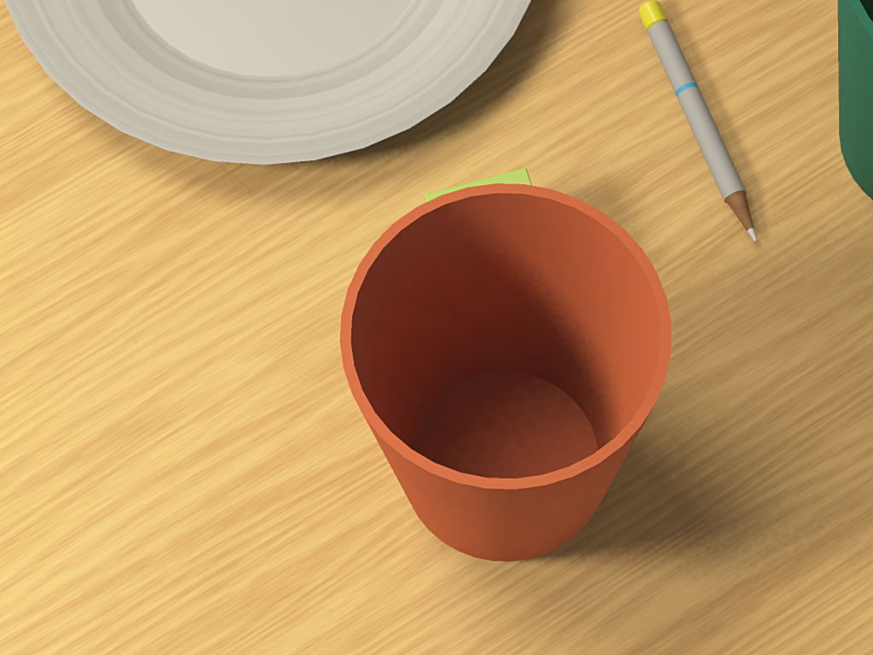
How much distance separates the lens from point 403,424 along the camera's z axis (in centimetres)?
83.3

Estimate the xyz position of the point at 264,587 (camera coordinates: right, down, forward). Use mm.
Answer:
(-52, 79, 835)

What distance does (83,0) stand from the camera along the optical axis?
0.90 m

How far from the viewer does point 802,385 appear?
0.86 m

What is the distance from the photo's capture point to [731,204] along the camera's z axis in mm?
876

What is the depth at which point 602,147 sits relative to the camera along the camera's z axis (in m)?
0.89

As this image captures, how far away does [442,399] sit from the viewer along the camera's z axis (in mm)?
853

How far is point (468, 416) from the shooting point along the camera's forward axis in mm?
851

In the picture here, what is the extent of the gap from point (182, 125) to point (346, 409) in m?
0.11

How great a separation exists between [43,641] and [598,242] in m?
0.21

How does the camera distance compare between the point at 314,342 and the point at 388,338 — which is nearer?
the point at 388,338

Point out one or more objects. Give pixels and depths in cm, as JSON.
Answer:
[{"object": "pen", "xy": [696, 112], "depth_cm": 88.7}]

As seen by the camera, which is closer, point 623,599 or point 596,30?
point 623,599

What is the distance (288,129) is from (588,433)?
138mm

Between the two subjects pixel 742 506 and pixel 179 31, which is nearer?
pixel 742 506

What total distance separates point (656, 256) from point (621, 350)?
0.274ft

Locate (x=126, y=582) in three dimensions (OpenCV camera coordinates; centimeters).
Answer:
(-9.4, 7.8, 83.6)

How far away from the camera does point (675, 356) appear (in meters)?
0.86
